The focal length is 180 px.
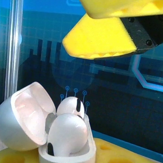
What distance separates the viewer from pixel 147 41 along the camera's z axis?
0.167m

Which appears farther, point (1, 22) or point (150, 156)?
point (1, 22)

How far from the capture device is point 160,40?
0.524ft

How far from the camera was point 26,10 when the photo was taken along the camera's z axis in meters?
0.716

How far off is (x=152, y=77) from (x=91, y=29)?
488 mm

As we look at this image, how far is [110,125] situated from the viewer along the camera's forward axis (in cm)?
66.5

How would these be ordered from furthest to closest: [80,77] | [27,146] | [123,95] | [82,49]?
[80,77]
[123,95]
[82,49]
[27,146]

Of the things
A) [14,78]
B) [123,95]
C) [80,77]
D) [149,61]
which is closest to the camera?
[149,61]

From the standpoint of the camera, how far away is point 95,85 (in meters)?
0.661

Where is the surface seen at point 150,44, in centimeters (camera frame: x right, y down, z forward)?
(6.1, -3.3, 16.6)

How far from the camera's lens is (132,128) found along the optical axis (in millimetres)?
637

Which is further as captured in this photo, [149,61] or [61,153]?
[149,61]

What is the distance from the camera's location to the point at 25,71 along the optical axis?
768 millimetres

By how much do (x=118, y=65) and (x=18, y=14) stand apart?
0.447m

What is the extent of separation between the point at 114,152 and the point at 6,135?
0.045 m

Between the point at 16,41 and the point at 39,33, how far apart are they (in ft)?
0.360

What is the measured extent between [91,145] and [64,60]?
633mm

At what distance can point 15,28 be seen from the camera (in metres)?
0.723

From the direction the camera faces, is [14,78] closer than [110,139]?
No

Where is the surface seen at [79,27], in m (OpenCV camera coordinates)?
(-0.002, -0.044, 0.149)

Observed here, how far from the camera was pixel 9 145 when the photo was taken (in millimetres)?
68

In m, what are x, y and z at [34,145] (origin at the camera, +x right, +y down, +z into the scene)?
(-0.018, 0.024, 0.067)
